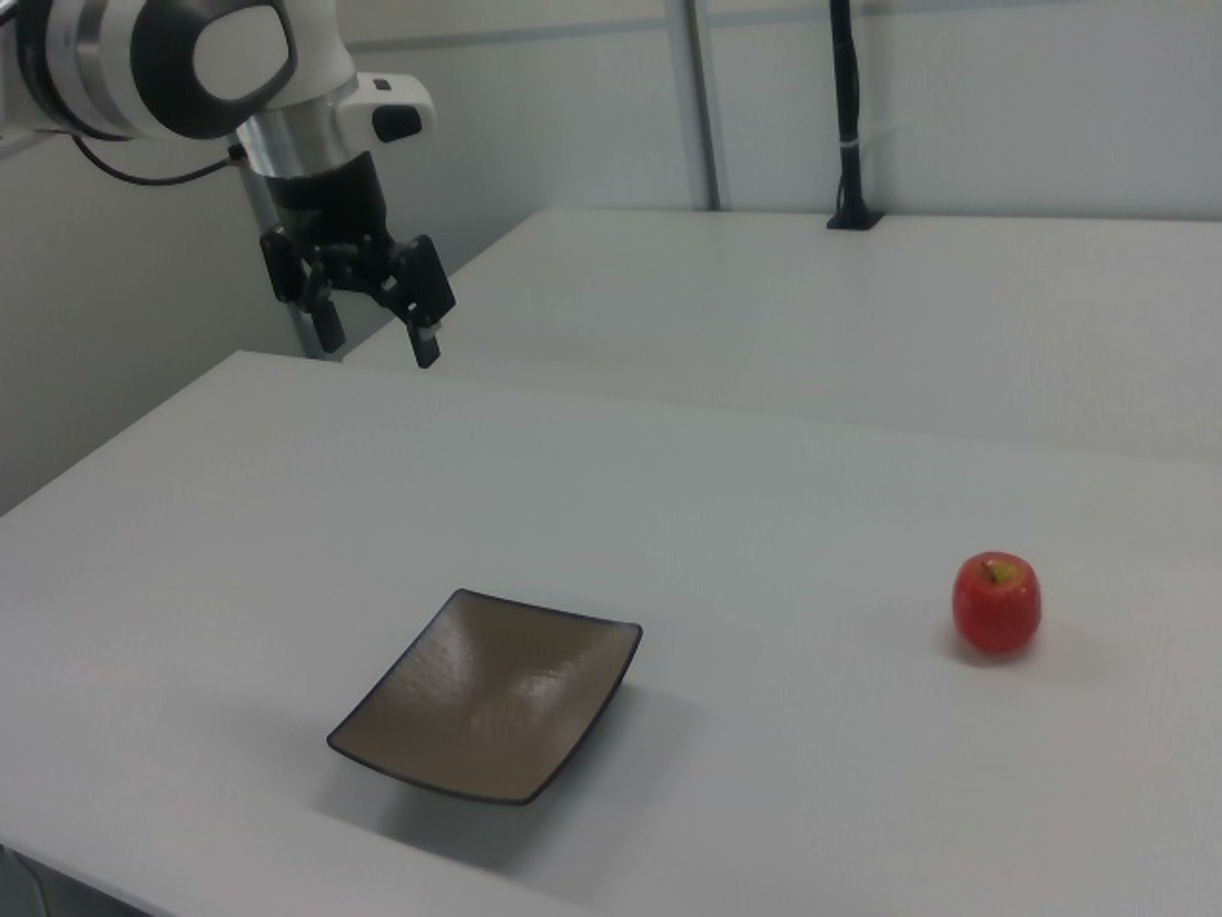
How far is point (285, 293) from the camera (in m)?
0.897
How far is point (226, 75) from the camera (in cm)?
66.3
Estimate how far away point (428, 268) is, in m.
0.834
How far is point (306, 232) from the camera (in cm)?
80.5
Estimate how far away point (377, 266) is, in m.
0.834
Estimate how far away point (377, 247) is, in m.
0.826
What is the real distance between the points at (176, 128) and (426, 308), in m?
0.222
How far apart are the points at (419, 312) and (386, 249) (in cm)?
5.2
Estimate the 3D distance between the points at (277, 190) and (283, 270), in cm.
10.1
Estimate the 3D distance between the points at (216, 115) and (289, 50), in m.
0.065
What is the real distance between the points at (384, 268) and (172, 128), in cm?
19.9
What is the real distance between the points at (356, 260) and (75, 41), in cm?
23.8
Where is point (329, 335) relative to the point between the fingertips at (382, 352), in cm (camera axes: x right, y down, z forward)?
-4.4, -1.4, 0.7
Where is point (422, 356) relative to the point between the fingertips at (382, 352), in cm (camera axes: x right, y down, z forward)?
3.7, 0.6, -3.4
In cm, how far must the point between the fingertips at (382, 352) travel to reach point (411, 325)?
6.5
